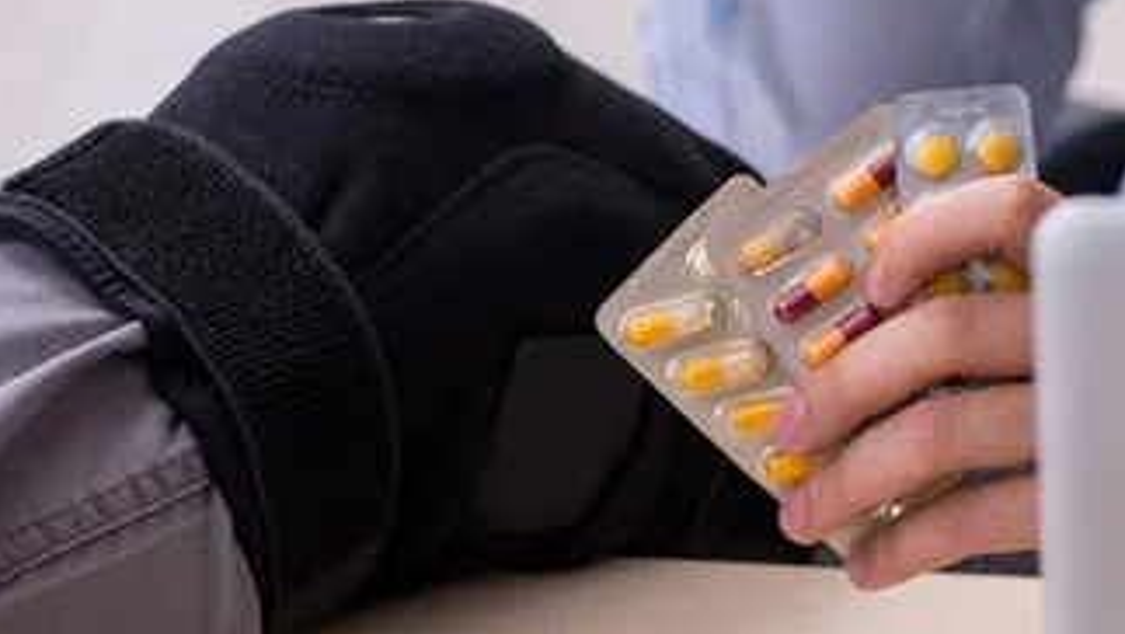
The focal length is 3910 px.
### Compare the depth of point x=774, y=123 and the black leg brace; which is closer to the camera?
black leg brace

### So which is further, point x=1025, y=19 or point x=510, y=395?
point x=1025, y=19

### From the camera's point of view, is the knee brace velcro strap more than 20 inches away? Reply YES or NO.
YES

